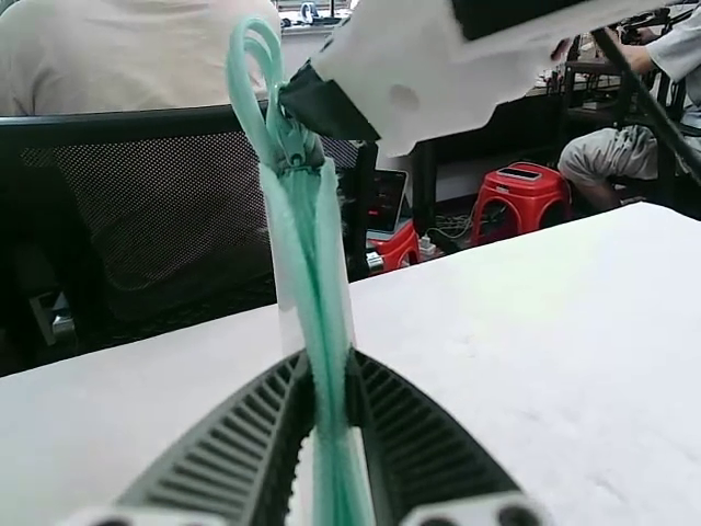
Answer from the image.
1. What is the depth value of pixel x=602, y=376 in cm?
about 38.1 cm
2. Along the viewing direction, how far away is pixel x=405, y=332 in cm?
about 45.9 cm
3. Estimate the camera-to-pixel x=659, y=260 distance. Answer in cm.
about 52.3 cm
